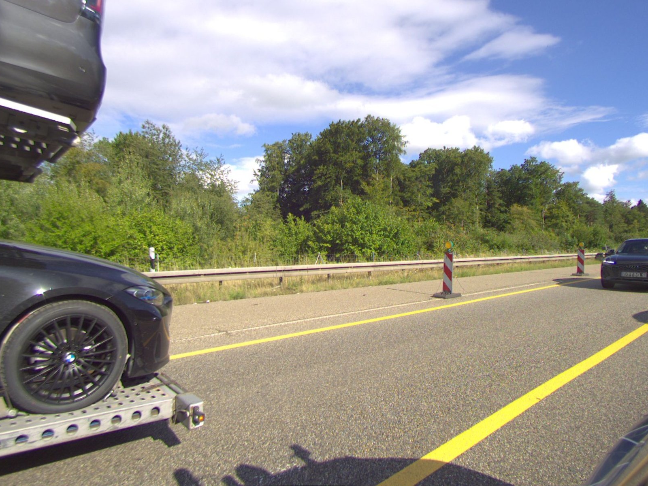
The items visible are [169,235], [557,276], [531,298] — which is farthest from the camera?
[169,235]

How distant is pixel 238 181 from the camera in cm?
5577

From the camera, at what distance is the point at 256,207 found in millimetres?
77937

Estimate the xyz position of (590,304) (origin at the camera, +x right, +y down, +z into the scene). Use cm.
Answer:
(636, 141, 985)

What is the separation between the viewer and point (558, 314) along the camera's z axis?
8382mm

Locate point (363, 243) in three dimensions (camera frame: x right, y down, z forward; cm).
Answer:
(240, 1, 2489)

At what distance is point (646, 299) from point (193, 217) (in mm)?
22737

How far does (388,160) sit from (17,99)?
76072mm

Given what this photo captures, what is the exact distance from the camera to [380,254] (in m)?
24.6

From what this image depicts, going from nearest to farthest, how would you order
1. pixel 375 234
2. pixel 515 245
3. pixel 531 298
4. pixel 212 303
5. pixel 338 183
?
pixel 212 303, pixel 531 298, pixel 375 234, pixel 515 245, pixel 338 183

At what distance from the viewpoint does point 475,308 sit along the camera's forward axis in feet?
29.7

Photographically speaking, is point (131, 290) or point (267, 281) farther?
point (267, 281)

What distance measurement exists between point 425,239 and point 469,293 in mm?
21179

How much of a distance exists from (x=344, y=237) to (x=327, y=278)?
10.8 m

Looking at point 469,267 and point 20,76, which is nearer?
point 20,76

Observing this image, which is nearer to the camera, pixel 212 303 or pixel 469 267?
pixel 212 303

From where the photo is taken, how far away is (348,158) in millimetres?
69097

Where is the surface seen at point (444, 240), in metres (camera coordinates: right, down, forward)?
(9.29, -0.20, 31.40)

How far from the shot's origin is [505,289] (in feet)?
41.3

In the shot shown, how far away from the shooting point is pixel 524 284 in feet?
46.4

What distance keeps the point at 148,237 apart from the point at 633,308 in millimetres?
16521

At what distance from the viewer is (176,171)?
4825cm

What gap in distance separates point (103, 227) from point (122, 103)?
1409 cm
